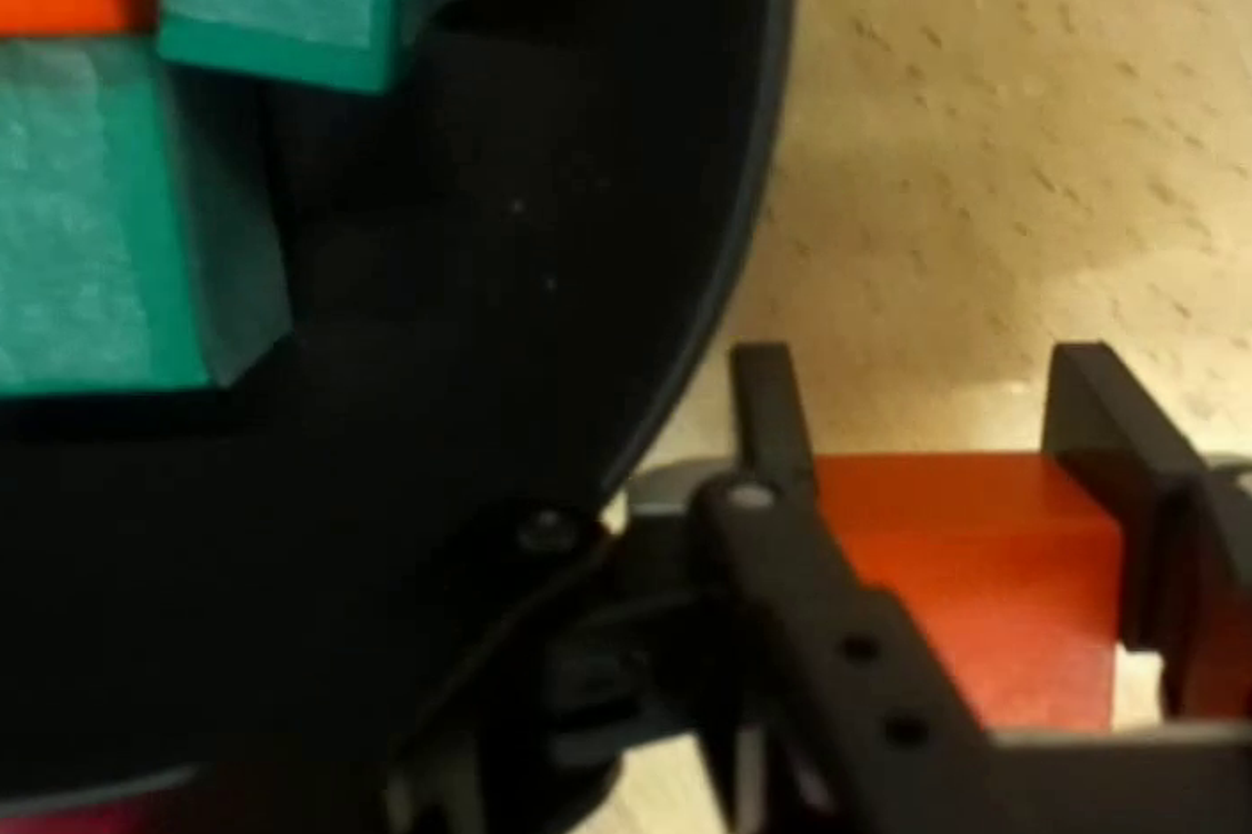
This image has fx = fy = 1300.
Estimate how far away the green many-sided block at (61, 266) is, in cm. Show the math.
Actual size ≈ 3.9 cm
Endpoints: (52, 42), (67, 393)
Apparent size = √((67 − 52)² + (393 − 42)²) = 351 px
Distance from the camera = focal length × actual size ÷ apparent size = 1300 × 3.9 ÷ 351 = 14.4 cm
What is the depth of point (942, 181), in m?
0.183
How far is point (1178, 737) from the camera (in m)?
0.095
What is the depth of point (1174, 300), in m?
0.186
